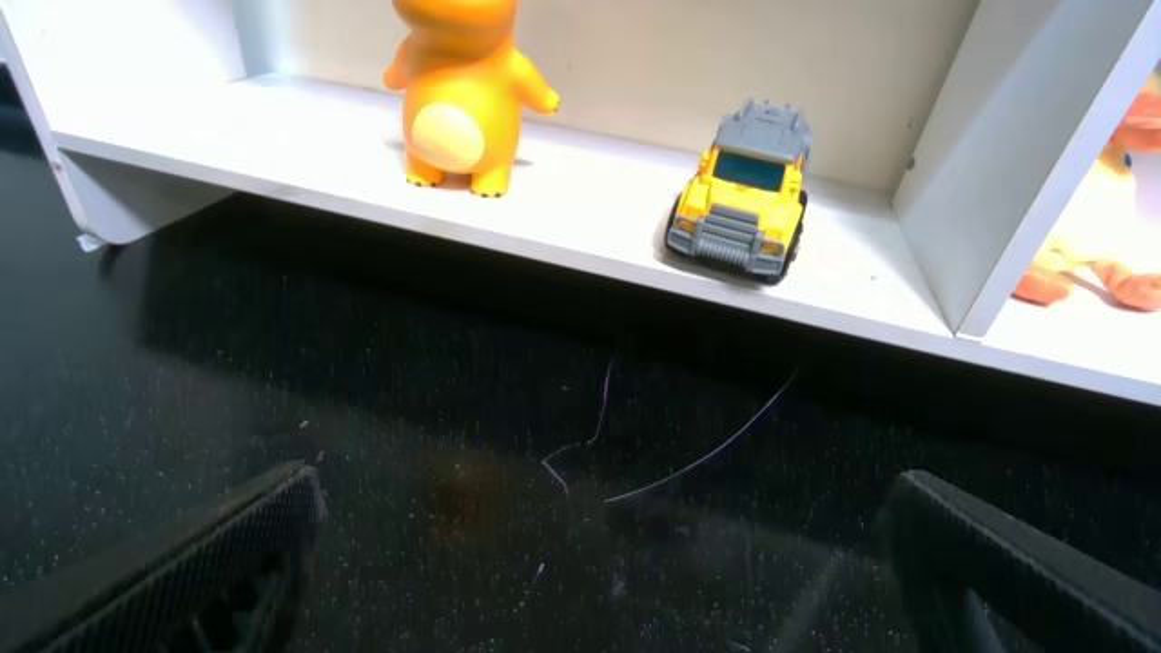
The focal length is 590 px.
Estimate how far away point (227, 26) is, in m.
0.457
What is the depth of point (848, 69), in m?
0.389
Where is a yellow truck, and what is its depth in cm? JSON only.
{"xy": [739, 209], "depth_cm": 27.3}
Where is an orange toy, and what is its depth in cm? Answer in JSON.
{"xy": [461, 69], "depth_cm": 30.3}
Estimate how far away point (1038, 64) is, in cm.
25.8
